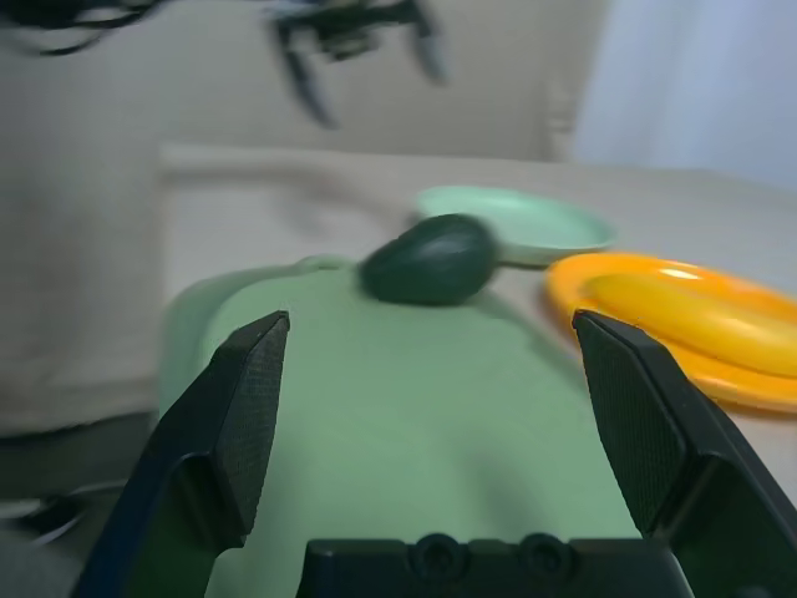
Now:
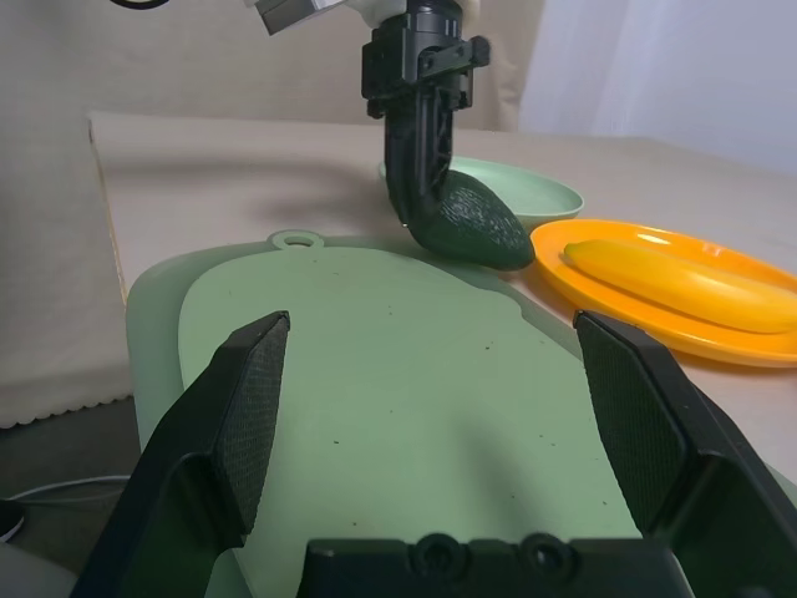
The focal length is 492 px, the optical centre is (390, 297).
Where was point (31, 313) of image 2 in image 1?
[100, 322]
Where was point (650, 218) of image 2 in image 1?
[689, 253]
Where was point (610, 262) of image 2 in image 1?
[630, 296]
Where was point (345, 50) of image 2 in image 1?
[397, 83]
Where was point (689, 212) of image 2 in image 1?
[734, 247]
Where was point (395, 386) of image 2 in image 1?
[393, 404]
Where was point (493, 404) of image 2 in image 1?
[485, 427]
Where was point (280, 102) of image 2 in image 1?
[334, 132]
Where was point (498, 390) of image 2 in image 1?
[493, 414]
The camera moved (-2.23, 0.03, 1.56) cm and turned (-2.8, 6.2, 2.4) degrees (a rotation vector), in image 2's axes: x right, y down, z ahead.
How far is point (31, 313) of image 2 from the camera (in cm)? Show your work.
Match in image 1: (100, 322)
Lens distortion: small
Without the rotation = (100, 322) rotated by (2.8, -6.2, -2.4) degrees = (25, 313)
Disparity in x = 25 − 31 = -6 px, too small to triangulate
Estimated depth ≈ 88.3 cm
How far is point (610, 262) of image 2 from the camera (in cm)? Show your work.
Match in image 1: (630, 296)
Lens distortion: small
Without the rotation = (630, 296) rotated by (2.8, -6.2, -2.4) degrees = (567, 264)
Disparity in x = 567 − 610 = -43 px
Pixels from centre = 567 − 390 = 177 px
Depth = (focal length × move right − pixels from centre × move ahead) ÷ disparity = (492 × (-2.23) − 177 × 1.56) ÷ (-43) = (-1097.16 − 276.12) ÷ (-43) = -1373.28 ÷ (-43) = 31.9 cm
